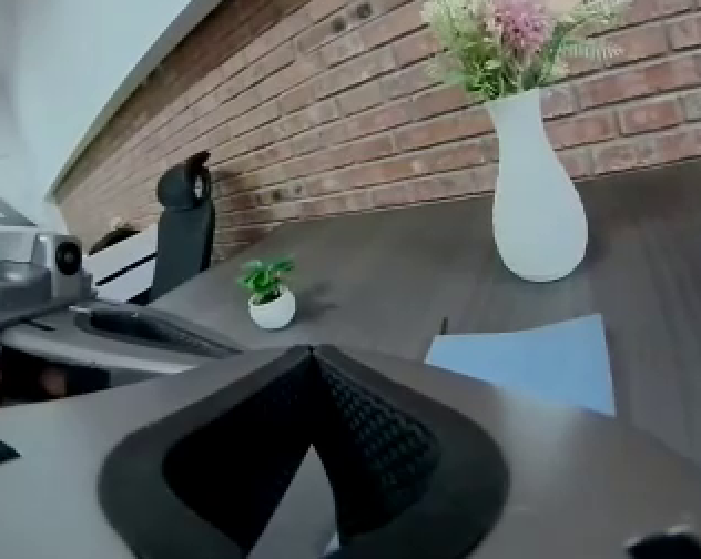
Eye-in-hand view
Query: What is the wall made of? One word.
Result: Brick
Query: What distance is the point at column 109, row 267 from the camera at in meters? Return JSON.
Result: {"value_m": 1.145}
Query: Who's farther from the camera here, the point at column 211, row 322 or the point at column 107, row 32? Return JSON.
Result: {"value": "point at column 107, row 32"}
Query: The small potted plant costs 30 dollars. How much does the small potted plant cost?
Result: The small potted plant costs 30 dollars.
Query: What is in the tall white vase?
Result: Pink and white flowers with greenery
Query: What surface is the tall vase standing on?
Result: A dark wooden table
Query: which is nearer, the point at column 620, row 69 or the point at column 287, row 209
Return JSON.
Result: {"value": "point at column 620, row 69"}
Query: Which is farther from the spot the photo was taken from, the point at column 43, row 143 or the blue book at column 531, row 362? Return JSON.
Result: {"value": "point at column 43, row 143"}
